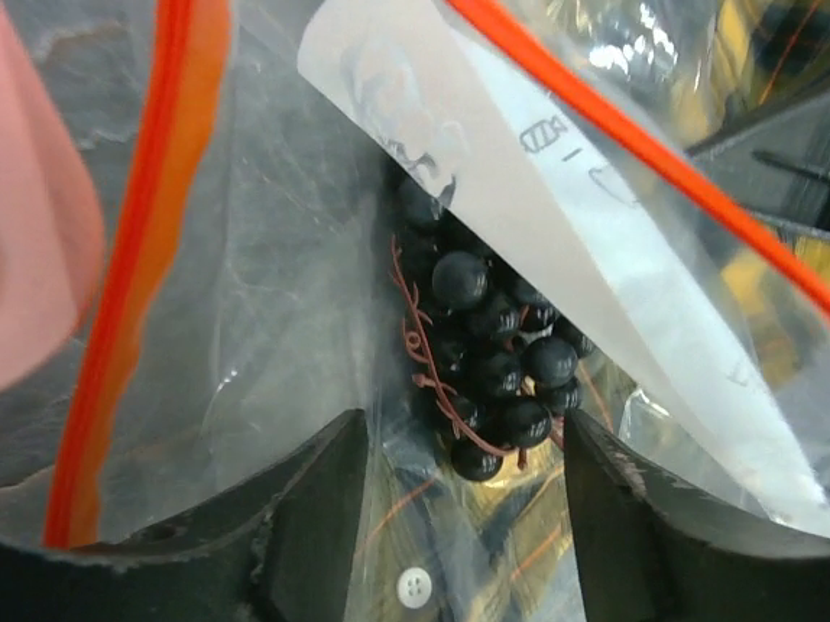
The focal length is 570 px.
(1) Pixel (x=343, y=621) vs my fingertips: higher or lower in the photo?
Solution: Pixel (x=343, y=621) is lower in the photo.
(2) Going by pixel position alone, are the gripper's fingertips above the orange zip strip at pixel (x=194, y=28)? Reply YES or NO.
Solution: NO.
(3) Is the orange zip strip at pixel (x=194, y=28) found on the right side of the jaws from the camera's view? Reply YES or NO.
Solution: NO
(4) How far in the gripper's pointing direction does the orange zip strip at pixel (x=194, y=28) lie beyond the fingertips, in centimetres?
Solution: About 8.4 centimetres, forward only.
